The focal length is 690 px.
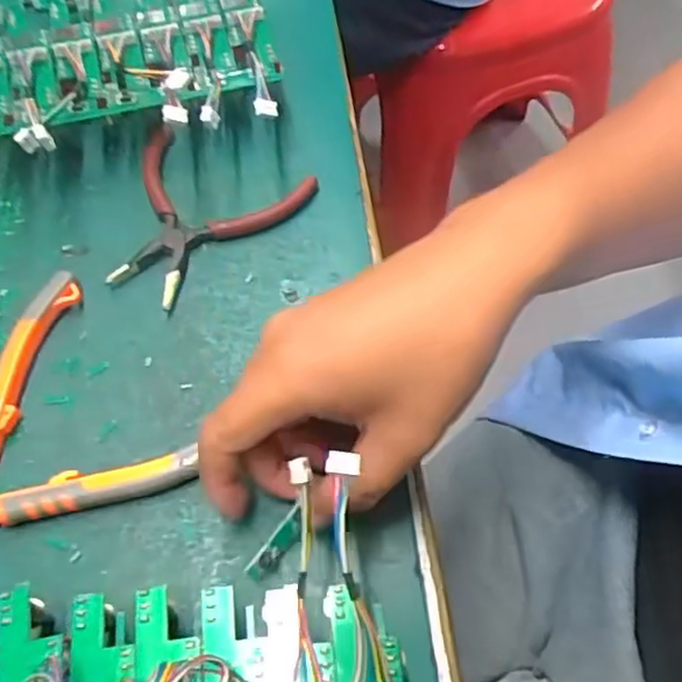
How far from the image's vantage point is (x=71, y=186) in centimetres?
40.9

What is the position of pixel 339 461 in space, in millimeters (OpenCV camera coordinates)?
(-1, 44, 250)

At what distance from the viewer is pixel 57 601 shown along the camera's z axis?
303 millimetres

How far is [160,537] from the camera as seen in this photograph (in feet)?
1.034

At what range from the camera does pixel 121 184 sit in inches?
16.14

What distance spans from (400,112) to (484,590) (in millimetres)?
661

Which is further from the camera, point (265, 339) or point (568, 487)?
point (568, 487)

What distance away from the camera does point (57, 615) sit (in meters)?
0.301

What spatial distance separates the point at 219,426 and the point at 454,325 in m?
0.099

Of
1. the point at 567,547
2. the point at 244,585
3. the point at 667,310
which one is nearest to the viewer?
the point at 244,585

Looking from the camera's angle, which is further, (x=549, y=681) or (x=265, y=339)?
(x=549, y=681)

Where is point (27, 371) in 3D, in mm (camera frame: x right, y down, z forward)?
(-160, 16, 349)

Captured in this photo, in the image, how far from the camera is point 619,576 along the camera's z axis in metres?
0.364

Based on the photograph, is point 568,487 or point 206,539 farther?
point 568,487

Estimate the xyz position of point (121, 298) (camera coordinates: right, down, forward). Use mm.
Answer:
(-120, -23, 375)

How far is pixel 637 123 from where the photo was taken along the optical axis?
1.104 feet

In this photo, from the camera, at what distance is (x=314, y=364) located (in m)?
0.253

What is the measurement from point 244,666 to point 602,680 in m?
0.215

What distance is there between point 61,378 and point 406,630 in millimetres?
210

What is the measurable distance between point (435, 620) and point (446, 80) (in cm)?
71.8

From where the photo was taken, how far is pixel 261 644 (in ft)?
0.836

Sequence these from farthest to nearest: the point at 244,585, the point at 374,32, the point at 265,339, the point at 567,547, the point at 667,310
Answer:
1. the point at 374,32
2. the point at 667,310
3. the point at 567,547
4. the point at 244,585
5. the point at 265,339

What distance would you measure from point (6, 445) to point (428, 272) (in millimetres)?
223
